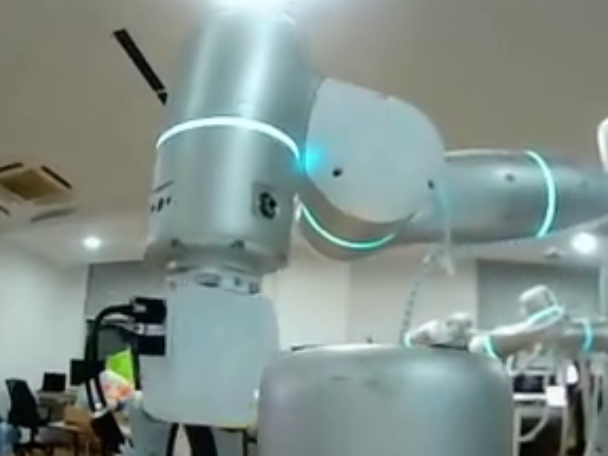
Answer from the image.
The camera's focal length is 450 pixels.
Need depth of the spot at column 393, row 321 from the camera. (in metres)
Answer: 4.98 metres
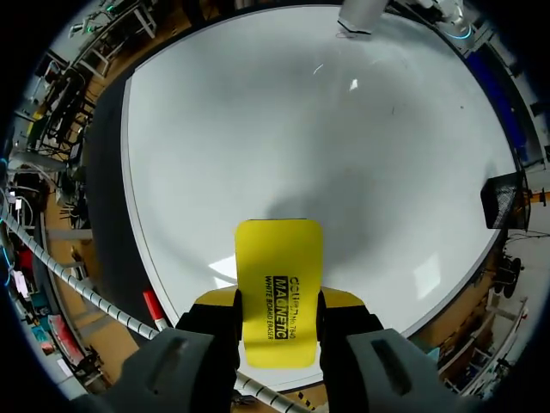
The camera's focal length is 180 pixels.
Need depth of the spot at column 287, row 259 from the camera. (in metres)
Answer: 0.09 metres
